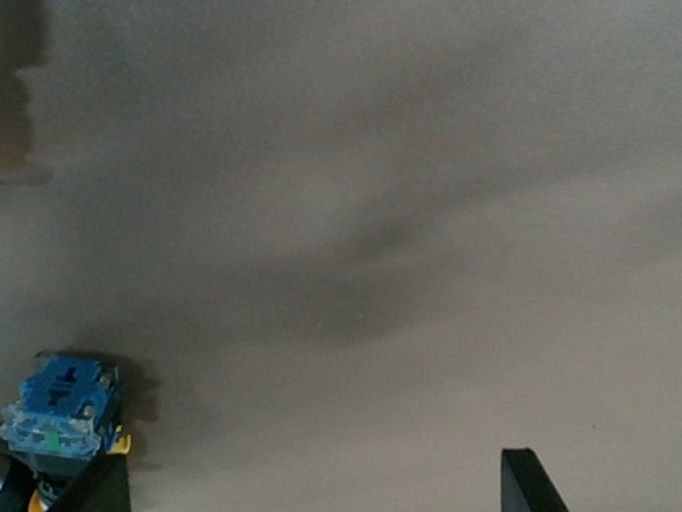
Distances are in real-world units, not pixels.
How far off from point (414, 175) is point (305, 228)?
40 millimetres

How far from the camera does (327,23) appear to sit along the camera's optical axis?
166mm

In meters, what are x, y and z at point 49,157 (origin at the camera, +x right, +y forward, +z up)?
(-0.091, 0.198, 0.031)

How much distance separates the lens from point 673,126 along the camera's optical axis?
0.177 m

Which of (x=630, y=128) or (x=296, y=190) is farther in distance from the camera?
(x=296, y=190)

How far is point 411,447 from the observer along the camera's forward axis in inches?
10.87

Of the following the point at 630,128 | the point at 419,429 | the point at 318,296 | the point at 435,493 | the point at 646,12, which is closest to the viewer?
the point at 646,12

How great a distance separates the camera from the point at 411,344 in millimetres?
238

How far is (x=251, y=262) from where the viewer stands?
0.218 metres

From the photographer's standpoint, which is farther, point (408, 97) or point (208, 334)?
point (208, 334)

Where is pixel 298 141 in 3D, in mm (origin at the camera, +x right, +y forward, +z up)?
(-13, 188, 34)

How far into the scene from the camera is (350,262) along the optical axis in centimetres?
21.6

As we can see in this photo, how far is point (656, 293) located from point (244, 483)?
0.200 m

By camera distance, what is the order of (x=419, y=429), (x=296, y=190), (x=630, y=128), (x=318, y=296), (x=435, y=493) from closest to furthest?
(x=630, y=128)
(x=296, y=190)
(x=318, y=296)
(x=419, y=429)
(x=435, y=493)

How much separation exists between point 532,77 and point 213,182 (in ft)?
0.329

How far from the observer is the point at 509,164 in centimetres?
18.8

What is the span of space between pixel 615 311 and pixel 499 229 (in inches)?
2.23

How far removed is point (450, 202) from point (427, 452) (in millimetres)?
130

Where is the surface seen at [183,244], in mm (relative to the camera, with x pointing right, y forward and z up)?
(-53, 215, 4)

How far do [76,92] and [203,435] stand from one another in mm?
160

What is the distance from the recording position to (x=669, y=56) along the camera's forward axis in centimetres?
16.4

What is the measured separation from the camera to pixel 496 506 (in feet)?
0.986
